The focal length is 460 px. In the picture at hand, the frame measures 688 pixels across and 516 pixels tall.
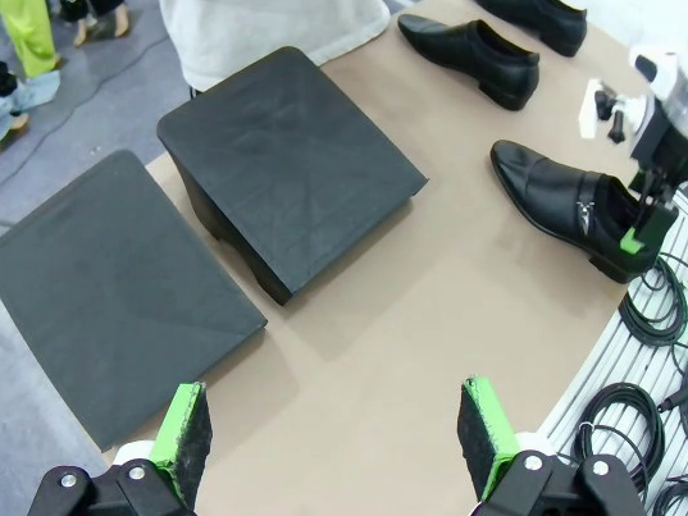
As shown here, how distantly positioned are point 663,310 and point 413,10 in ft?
2.378

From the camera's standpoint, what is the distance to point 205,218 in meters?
0.538

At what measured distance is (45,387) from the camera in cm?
125.3

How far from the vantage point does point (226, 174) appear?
482mm

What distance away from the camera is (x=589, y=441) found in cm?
57.7

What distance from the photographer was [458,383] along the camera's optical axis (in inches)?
19.29

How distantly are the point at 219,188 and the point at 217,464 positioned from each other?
29.1 centimetres

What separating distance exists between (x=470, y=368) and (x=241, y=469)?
0.273 m

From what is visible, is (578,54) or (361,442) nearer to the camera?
(361,442)

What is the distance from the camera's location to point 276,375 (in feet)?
1.586

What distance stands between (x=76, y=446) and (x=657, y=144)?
1549mm

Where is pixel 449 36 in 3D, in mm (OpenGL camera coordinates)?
(168, 348, -661)

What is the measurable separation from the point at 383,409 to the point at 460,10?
0.752m

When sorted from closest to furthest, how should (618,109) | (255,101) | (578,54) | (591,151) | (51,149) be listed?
(618,109)
(255,101)
(591,151)
(578,54)
(51,149)

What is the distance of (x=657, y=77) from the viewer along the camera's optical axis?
1.080 feet

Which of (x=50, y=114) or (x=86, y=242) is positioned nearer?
(x=86, y=242)

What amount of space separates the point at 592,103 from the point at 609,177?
15.5cm

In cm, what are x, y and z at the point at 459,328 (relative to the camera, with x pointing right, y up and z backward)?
(13.3, -8.1, -51.9)

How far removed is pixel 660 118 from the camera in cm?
34.0

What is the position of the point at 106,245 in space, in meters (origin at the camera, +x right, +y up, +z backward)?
(-0.240, 0.014, -0.428)

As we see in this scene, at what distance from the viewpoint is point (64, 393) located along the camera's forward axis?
1.243 ft

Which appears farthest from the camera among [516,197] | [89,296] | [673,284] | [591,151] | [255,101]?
[673,284]

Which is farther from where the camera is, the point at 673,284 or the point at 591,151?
the point at 673,284
